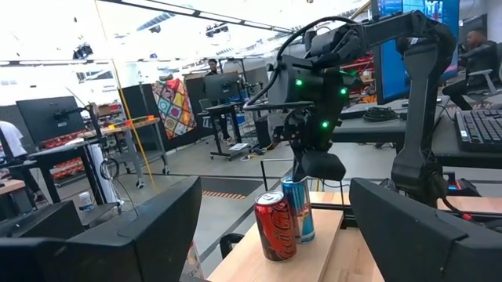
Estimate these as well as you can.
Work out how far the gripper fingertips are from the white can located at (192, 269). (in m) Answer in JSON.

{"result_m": 0.298}

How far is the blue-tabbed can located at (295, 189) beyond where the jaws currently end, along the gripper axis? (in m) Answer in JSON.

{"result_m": 0.337}

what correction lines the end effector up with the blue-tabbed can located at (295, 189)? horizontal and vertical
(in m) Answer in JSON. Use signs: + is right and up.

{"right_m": 0.070, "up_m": -0.196}

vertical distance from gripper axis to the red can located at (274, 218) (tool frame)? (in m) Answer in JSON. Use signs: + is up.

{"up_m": -0.226}

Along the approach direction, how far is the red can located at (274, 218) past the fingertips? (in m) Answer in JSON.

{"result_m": 0.284}

